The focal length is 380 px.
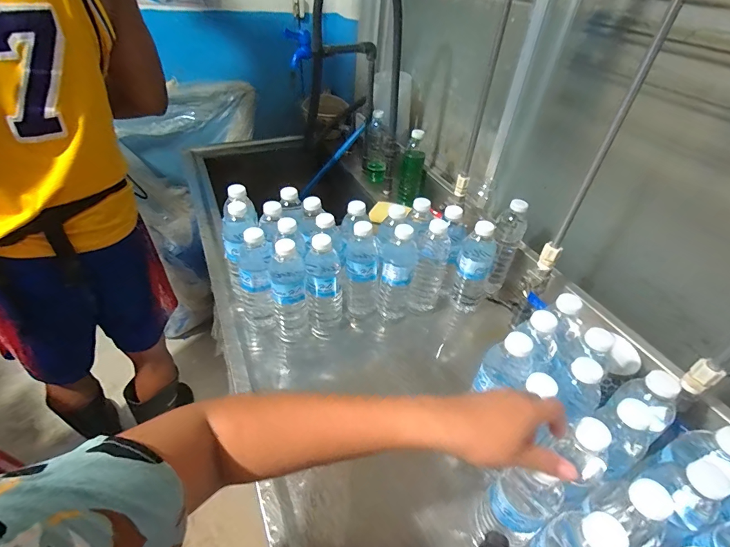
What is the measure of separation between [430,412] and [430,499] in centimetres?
28.5

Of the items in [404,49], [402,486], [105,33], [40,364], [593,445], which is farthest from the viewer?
[404,49]

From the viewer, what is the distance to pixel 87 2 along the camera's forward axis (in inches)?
23.23

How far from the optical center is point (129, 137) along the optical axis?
1.25 meters

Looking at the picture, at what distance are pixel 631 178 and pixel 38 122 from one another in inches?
38.61

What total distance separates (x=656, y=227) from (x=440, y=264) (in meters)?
0.37

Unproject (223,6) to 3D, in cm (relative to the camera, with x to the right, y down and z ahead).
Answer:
(-48.3, -91.3, 127.0)

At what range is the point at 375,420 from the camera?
0.32 m

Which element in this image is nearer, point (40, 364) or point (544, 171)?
point (544, 171)

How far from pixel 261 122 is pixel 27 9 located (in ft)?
3.32

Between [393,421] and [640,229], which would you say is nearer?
[393,421]

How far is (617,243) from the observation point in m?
0.69

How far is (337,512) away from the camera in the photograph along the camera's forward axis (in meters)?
0.49

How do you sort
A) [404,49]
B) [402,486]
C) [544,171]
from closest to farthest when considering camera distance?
[402,486] < [544,171] < [404,49]

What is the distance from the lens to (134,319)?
1.01m

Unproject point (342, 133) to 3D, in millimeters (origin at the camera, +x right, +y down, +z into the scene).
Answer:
(-82, -503, 1348)

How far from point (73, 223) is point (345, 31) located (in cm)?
109.4

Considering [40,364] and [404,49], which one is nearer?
[40,364]

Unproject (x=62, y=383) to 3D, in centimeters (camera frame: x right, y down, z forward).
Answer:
(-80.0, 29.1, 98.8)

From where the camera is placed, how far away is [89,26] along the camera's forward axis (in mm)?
609

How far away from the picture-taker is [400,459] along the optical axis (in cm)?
55.2

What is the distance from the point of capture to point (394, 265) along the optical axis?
65.9cm

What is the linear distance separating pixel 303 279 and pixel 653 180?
1.981 feet
